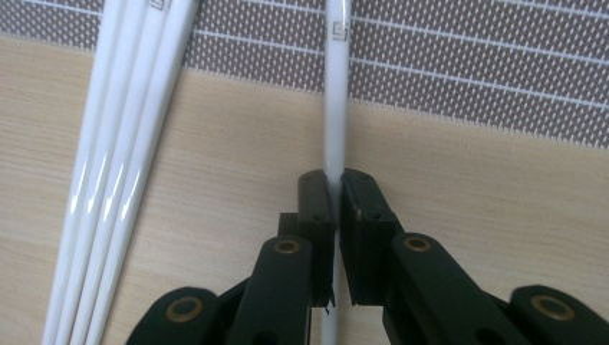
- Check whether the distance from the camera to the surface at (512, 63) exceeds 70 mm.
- Yes
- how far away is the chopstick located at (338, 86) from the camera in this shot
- Approx. 103 mm
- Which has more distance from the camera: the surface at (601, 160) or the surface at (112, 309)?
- The surface at (112, 309)
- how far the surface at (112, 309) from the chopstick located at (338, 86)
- Approx. 136 mm
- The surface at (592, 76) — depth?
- Approx. 99 mm
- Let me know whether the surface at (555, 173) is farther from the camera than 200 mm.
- No
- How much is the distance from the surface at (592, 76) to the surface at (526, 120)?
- Approx. 22 mm
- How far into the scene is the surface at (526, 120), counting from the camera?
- Approx. 104 mm
